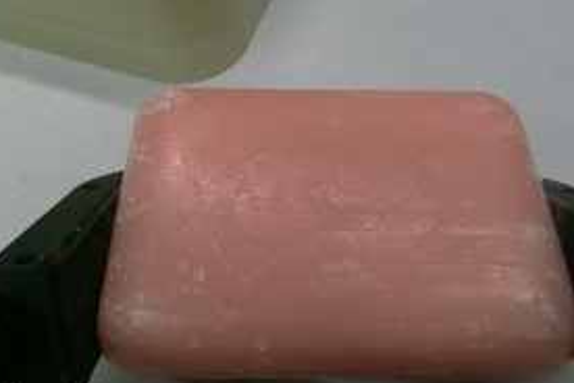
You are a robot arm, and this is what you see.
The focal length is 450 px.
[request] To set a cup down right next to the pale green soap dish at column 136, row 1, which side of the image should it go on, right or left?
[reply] left
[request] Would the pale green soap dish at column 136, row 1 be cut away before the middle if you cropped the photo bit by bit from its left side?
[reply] yes
